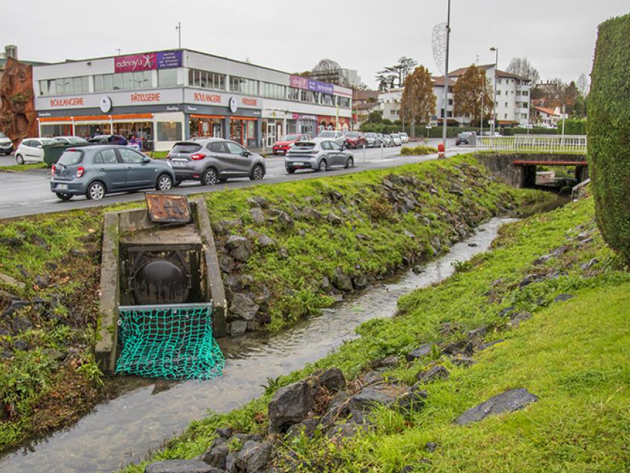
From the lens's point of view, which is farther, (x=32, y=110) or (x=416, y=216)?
(x=32, y=110)

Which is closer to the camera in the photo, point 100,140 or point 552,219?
point 552,219

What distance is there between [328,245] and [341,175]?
8.87 metres

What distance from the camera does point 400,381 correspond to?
6.59m

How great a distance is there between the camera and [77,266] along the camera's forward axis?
1180 centimetres

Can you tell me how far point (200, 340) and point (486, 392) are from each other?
22.8 ft

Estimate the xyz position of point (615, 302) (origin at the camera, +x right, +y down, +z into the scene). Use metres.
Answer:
(3.24, 0.71, 6.61)

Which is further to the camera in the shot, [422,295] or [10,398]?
[422,295]

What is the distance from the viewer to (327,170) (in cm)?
3041

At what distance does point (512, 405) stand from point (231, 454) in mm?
2771

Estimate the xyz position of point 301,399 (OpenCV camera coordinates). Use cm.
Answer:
(-14, 166, 611)

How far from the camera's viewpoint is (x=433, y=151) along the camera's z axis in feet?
155

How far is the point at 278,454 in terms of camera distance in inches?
214

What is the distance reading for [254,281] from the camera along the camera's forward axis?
1315 cm

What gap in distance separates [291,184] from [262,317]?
8.56m

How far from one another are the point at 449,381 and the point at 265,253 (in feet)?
30.0

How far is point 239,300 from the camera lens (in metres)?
12.4

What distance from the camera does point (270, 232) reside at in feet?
50.9

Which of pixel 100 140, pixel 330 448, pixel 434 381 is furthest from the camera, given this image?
pixel 100 140

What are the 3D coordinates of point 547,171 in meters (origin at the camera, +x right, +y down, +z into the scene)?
(17.04, -4.78, 45.00)

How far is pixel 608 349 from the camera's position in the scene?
207 inches

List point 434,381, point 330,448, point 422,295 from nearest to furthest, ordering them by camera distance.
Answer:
point 330,448
point 434,381
point 422,295

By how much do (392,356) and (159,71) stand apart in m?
49.3
